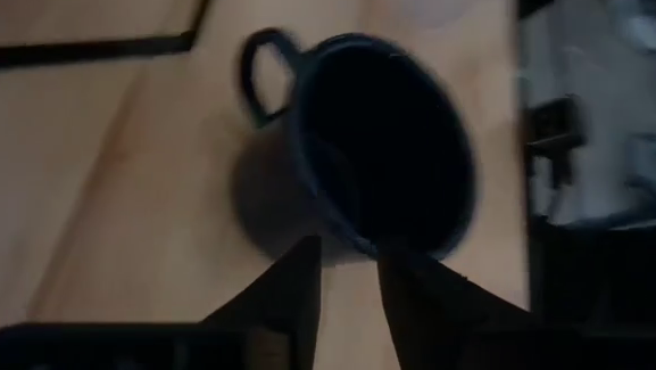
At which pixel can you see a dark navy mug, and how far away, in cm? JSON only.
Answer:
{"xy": [381, 140], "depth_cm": 21.5}

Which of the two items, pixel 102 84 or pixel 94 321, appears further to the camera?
pixel 102 84

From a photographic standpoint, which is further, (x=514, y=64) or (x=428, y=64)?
(x=514, y=64)

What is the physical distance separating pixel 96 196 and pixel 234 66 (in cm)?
10.9

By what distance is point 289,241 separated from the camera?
0.167 meters

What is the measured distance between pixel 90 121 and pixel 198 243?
78 millimetres

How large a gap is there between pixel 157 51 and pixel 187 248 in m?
0.109

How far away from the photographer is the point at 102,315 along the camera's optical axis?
155 millimetres

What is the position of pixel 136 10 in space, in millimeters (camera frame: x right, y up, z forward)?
(-106, 96, 201)

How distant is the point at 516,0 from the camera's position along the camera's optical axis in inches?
18.80

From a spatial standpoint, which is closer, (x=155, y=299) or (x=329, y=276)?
(x=155, y=299)

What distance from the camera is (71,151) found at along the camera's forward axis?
166mm

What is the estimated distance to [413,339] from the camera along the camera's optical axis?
0.251ft

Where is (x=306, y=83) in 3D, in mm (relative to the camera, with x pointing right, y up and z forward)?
(-8, 38, 137)

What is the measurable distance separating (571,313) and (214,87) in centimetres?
36.9

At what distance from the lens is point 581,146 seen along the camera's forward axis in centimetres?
33.6

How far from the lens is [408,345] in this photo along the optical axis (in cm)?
7.9

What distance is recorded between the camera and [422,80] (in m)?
0.179
